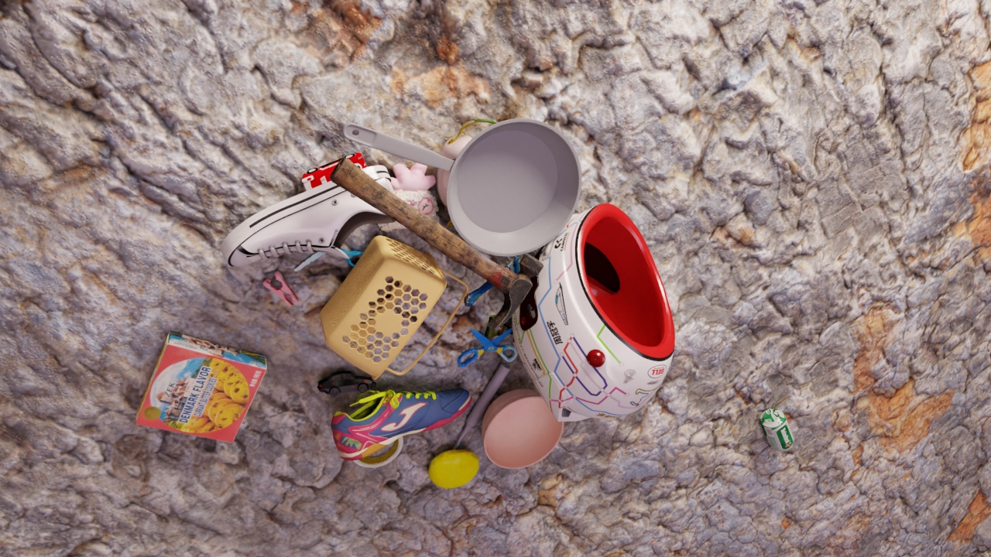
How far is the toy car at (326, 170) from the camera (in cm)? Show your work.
Edge pixels: (302, 182), (364, 158)
Real size ~ 9.2 cm
Size in the image = sqrt((364 - 302)**2 + (182 - 158)**2) = 66 px
Focal length ~ 710 px
Depth = focal length * real size / size in the image = 710 * 9.2 / 66 = 99.0 cm
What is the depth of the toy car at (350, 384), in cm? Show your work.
Edge pixels: (317, 388), (374, 381)
Real size ~ 9.2 cm
Size in the image = sqrt((374 - 317)**2 + (388 - 381)**2) = 57 px
Depth = focal length * real size / size in the image = 710 * 9.2 / 57 = 114.6 cm
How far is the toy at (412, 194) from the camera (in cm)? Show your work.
Edge pixels: (400, 163), (400, 229)
Real size ~ 9.7 cm
Size in the image = 229 - 163 = 66 px
Depth = focal length * real size / size in the image = 710 * 9.7 / 66 = 104.3 cm
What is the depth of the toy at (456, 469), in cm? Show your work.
Edge pixels: (428, 469), (478, 469)
Real size ~ 9.1 cm
Size in the image = 478 - 428 = 50 px
Depth = focal length * real size / size in the image = 710 * 9.1 / 50 = 129.2 cm
